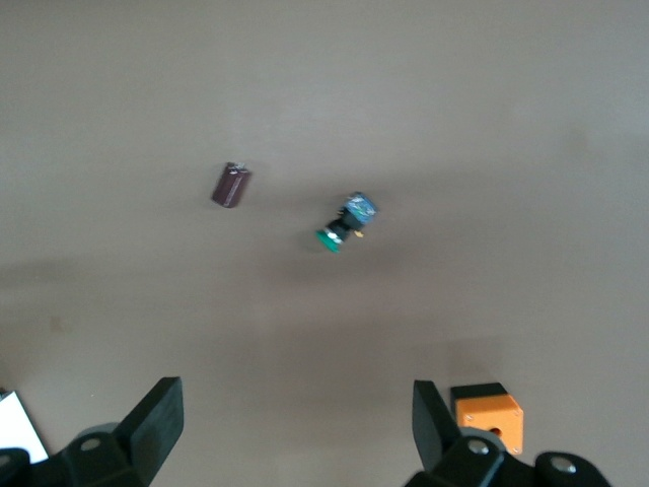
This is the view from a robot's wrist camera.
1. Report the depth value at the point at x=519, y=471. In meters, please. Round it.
0.10 m, roughly.
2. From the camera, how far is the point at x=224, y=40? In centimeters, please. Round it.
Its depth is about 46 cm.
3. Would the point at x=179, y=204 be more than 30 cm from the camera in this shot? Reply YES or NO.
YES
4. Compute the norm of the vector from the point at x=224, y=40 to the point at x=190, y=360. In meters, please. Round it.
About 0.43 m, straight-line.
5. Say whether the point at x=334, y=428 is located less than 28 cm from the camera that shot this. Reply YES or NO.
NO
